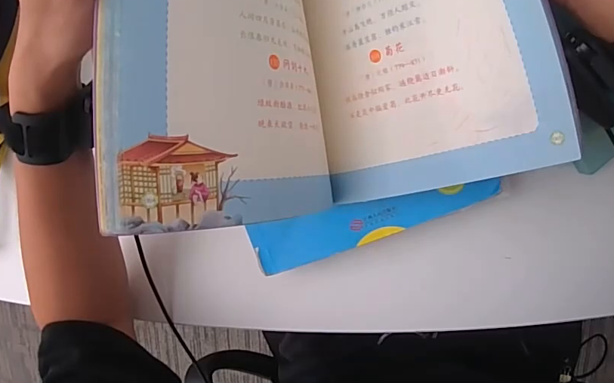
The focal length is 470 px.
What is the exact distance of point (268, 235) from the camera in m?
0.329

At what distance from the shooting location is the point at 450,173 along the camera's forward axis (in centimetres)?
25.5

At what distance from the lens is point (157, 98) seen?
18.8cm

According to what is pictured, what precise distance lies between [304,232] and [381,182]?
71 mm

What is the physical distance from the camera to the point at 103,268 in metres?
0.317

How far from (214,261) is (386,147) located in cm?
18.1

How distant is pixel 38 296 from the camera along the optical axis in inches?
11.91

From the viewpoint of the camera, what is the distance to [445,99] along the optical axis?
24.1 centimetres

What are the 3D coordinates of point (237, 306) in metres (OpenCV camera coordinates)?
(-0.056, 0.095, 0.370)

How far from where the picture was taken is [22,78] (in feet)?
0.680

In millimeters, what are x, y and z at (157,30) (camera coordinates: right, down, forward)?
(-64, -70, 185)

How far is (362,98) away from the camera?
269 millimetres

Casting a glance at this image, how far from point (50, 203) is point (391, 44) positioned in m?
0.232

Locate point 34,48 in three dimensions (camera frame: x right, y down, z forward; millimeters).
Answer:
(-133, -70, 191)

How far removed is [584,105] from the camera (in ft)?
0.789
